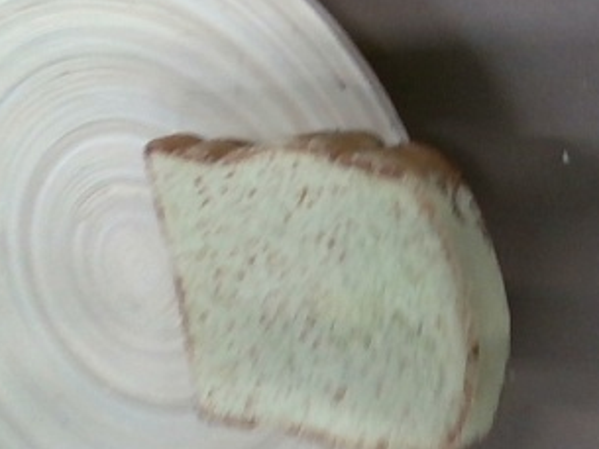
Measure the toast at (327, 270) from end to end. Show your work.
Physical size ≈ 11.3 cm
Edges: (326, 134), (330, 448)
Size in the image = √((330 - 326)² + (448 - 134)²) = 314 px
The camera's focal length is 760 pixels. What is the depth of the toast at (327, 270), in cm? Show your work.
Depth = focal length · physical size / size in the image = 760 · 11.3 / 314 = 27.4 cm
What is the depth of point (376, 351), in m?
0.250
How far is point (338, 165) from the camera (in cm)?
23.6
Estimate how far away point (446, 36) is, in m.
0.273
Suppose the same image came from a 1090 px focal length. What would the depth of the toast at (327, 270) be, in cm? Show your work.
Depth = focal length · physical size / size in the image = 1090 · 11.3 / 314 = 39.2 cm
